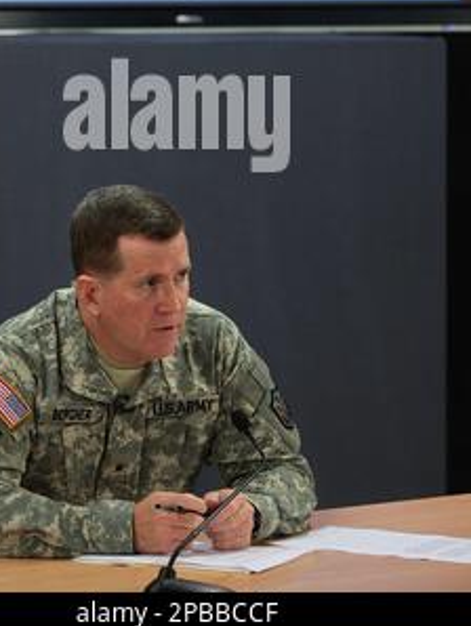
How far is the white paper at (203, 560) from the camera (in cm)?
509.8
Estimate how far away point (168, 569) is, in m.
4.424
